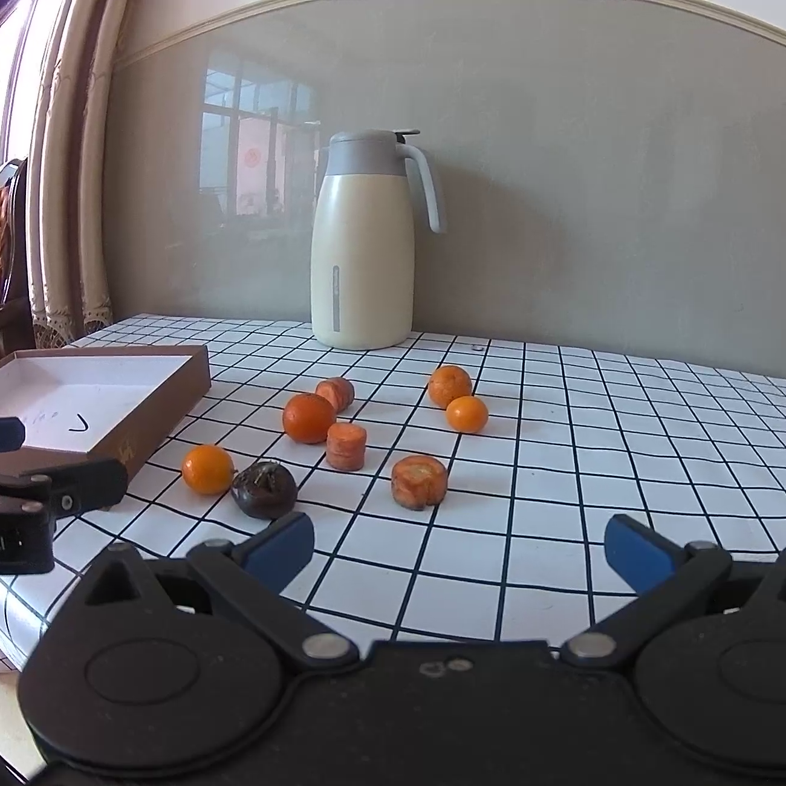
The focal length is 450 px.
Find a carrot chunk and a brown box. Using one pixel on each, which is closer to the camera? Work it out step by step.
Carrot chunk: at (419, 479), depth ~ 27.9 cm
Brown box: at (109, 393), depth ~ 38.6 cm
Depths: 27.9 < 38.6
Closer to the camera: carrot chunk
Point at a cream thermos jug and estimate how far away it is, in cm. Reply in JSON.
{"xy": [363, 242], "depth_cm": 49.5}
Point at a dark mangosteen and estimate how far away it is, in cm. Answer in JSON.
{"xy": [265, 490], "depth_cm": 25.5}
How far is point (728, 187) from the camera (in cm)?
50.3
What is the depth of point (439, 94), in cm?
51.7
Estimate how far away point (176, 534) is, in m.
0.23
